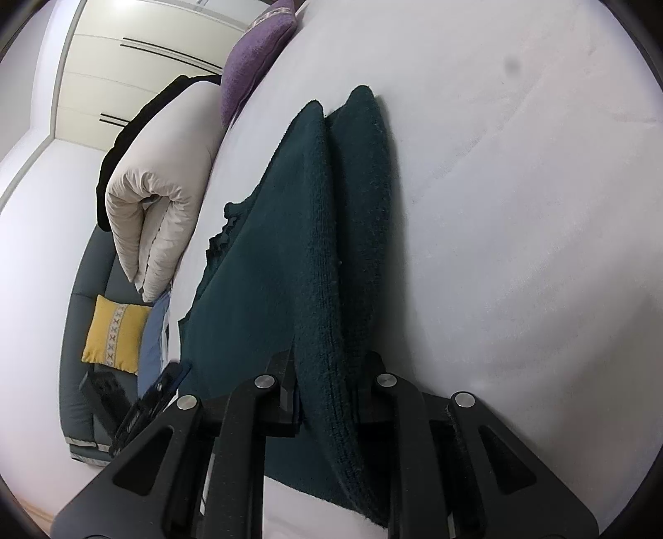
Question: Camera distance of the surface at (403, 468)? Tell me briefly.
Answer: Close to 4.4 centimeters.

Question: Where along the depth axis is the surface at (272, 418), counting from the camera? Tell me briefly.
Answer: 6.6 centimeters.

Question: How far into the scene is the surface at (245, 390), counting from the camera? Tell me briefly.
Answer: Close to 7.2 centimeters.

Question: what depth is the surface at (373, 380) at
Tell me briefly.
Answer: It's about 7.9 centimeters away.

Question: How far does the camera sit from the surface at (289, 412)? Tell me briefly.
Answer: 6.9 centimeters.

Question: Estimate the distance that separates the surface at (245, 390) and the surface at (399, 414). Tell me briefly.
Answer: Roughly 4.7 centimeters in a straight line.

